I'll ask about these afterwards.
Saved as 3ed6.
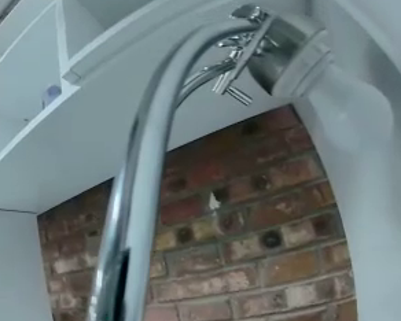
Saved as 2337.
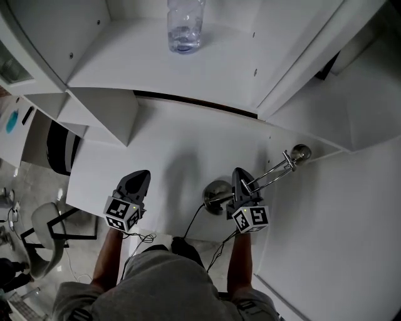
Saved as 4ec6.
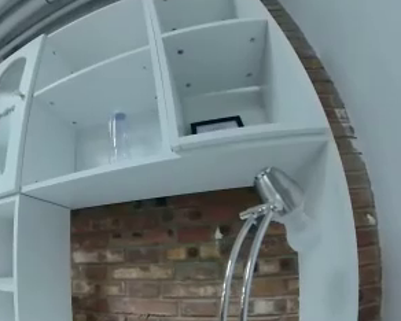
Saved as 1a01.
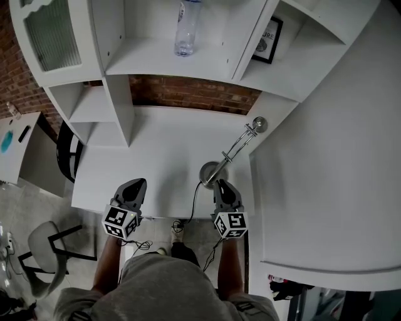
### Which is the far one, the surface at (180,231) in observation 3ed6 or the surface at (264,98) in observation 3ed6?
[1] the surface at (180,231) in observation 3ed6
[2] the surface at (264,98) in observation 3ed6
[1] the surface at (180,231) in observation 3ed6

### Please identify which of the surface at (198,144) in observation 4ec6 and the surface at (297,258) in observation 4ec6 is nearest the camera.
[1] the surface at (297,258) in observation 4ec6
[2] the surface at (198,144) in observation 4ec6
[2] the surface at (198,144) in observation 4ec6

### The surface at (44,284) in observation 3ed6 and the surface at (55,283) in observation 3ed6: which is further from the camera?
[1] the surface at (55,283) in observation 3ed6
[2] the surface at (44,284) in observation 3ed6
[1] the surface at (55,283) in observation 3ed6

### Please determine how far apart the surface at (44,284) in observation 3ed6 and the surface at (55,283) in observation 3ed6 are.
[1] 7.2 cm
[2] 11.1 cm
[2] 11.1 cm

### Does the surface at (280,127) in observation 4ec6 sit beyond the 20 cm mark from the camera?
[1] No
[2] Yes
[2] Yes

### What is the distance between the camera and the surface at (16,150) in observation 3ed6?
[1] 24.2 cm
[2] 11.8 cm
[1] 24.2 cm

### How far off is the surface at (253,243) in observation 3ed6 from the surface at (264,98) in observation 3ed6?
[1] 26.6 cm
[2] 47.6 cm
[1] 26.6 cm

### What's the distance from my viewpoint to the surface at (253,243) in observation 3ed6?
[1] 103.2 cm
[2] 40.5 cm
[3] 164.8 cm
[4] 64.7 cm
[2] 40.5 cm

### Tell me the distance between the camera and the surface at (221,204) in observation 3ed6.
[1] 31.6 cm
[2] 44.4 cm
[2] 44.4 cm

